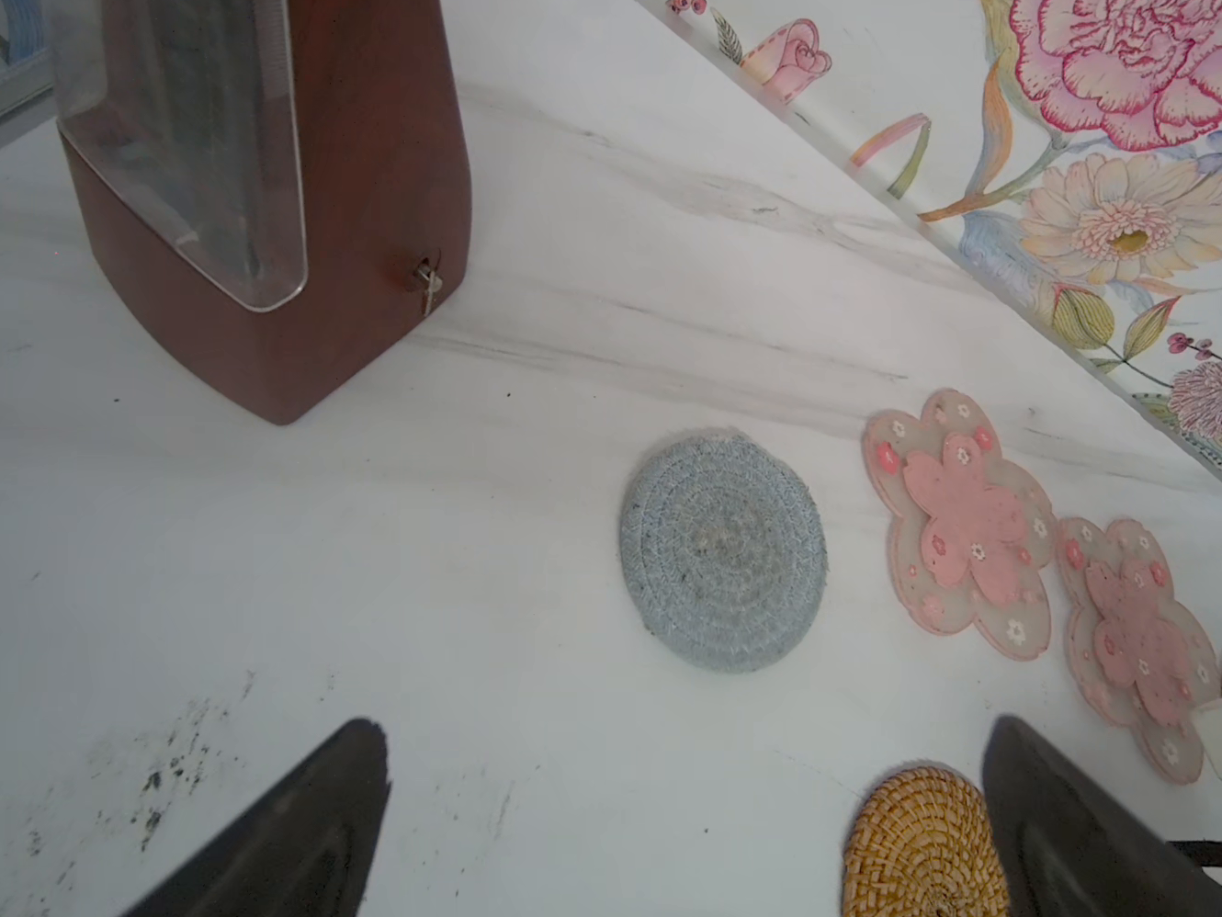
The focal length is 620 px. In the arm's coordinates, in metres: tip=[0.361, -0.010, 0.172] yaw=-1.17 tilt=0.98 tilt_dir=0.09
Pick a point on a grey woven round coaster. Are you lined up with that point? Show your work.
Grey woven round coaster: pixel (722, 528)
Spot straight below the gripper: (492, 742)
Gap right in the picture ≈ 0.095 m
Gap up in the picture ≈ 0.084 m
Picture right, in the arm's axes = (cos(yaw), sin(yaw)) = (cos(-1.17), sin(-1.17)) = (0.390, -0.921)
Picture up, in the arm's axes = (-sin(yaw), cos(yaw)) = (0.921, 0.390)
Move = gap right × picture right + gap up × picture up = 0.095 × (0.390, -0.921) + 0.084 × (0.921, 0.390) = (0.114, -0.055) m
New position = tip + move = (0.361, -0.010) + (0.114, -0.055) = (0.475, -0.065) m
Distance to move = √(0.114² + (-0.055)²) = 0.127 m
Lined up (within 0.02 m)? 0.127 ≥ 0.02, so no
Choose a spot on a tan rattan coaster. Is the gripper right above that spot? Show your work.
Tan rattan coaster: pixel (924, 881)
Spot straight below the gripper: (492, 742)
Gap right in the picture ≈ 0.195 m
Gap up in the picture ≈ -0.054 m
Picture right, in the arm's axes = (cos(yaw), sin(yaw)) = (cos(-1.17), sin(-1.17)) = (0.390, -0.921)
Picture up, in the arm's axes = (-sin(yaw), cos(yaw)) = (0.921, 0.390)
Move = gap right × picture right + gap up × picture up = 0.195 × (0.390, -0.921) + (-0.054) × (0.921, 0.390) = (0.026, -0.201) m
New position = tip + move = (0.361, -0.010) + (0.026, -0.201) = (0.387, -0.211) m
Distance to move = √(0.026² + (-0.201)²) = 0.203 m
Lined up (within 0.02 m)? 0.203 ≥ 0.02, so no
